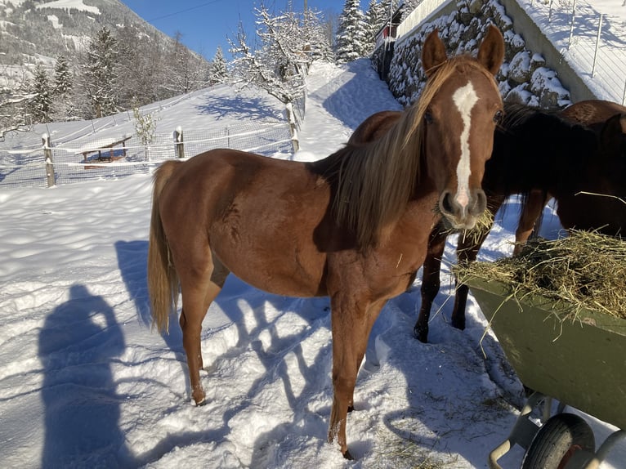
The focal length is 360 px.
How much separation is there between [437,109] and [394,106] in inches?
627

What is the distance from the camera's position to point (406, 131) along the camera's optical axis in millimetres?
1646

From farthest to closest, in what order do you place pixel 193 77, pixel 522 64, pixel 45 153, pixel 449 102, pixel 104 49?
pixel 193 77, pixel 104 49, pixel 45 153, pixel 522 64, pixel 449 102

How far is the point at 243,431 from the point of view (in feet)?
7.26

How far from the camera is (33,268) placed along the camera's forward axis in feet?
15.2

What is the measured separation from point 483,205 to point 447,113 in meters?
0.40

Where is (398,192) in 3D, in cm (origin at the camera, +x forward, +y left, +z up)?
(174, -42, 21)

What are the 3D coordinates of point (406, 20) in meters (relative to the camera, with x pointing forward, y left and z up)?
(18.33, -4.81, 10.99)

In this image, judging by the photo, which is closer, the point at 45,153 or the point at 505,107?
the point at 505,107

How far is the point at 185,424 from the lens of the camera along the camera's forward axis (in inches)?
90.2

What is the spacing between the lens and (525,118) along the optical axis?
9.98 ft

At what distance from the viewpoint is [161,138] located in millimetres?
17938

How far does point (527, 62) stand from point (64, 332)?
26.6 feet

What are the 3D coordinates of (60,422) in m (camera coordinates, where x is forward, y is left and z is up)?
(2.14, 1.52, -1.13)

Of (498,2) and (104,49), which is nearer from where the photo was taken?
(498,2)

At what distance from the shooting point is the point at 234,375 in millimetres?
2775

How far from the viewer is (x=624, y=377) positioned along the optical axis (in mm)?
1229

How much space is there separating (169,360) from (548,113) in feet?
12.3

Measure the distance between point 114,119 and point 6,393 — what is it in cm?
2842

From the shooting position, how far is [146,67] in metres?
40.8

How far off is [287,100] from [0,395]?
1758 centimetres

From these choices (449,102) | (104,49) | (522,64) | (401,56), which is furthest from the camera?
(104,49)

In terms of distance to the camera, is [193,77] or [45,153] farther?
[193,77]
